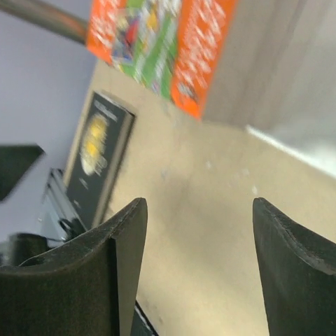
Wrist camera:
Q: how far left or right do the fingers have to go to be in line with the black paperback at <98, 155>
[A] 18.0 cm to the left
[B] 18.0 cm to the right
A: [A]
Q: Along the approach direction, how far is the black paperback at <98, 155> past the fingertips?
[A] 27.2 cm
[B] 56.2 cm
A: [A]
